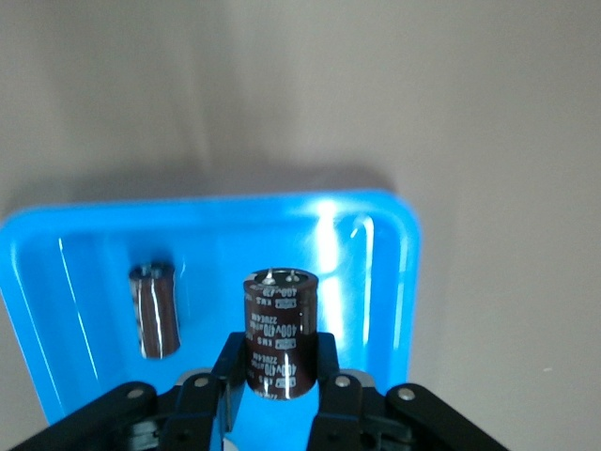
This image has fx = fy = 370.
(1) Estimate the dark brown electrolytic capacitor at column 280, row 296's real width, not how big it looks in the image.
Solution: 2.7 cm
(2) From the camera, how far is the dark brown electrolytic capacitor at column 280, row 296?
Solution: 13.0 cm
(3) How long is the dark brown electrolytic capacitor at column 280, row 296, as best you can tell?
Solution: 4.9 cm
